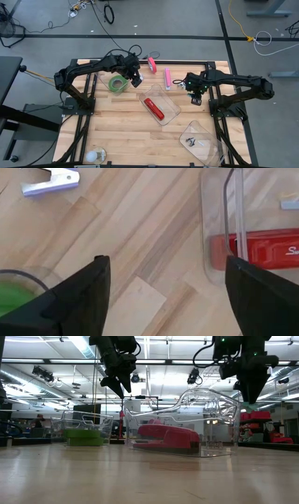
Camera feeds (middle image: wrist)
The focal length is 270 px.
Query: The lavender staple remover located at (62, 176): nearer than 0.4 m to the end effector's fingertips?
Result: yes
